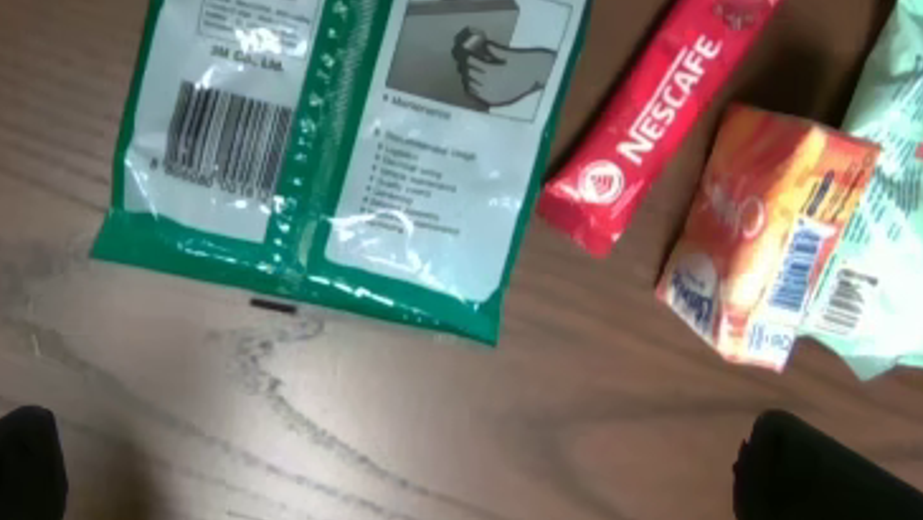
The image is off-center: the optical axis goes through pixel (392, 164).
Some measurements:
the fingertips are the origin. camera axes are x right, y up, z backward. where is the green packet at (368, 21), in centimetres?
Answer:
(-0.7, 7.7, -15.6)
